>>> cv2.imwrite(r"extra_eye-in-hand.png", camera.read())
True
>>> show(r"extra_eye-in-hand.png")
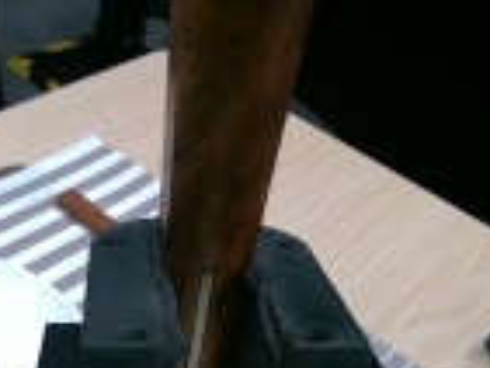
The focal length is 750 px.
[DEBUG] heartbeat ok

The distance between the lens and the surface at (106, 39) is 172.1 cm.
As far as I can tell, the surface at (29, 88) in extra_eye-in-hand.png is 171.3 cm from the camera.
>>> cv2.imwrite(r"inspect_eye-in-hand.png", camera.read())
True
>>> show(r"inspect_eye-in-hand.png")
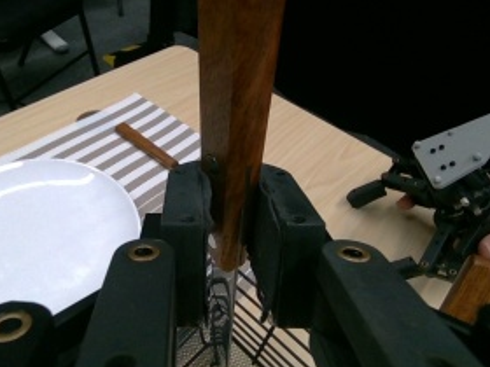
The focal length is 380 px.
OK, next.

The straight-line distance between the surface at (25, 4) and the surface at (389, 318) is 134.3 cm.
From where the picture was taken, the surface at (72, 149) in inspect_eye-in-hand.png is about 42.6 cm away.
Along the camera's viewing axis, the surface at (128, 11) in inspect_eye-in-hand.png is 200.9 cm out.
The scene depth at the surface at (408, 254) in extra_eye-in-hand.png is 54.7 cm.
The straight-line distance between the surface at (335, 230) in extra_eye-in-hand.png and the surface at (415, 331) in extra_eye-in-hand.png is 9.7 cm.
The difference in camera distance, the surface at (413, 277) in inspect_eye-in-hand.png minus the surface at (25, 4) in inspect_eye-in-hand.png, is -69.5 cm.
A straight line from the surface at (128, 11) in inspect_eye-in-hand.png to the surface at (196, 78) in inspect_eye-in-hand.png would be 172.8 cm long.
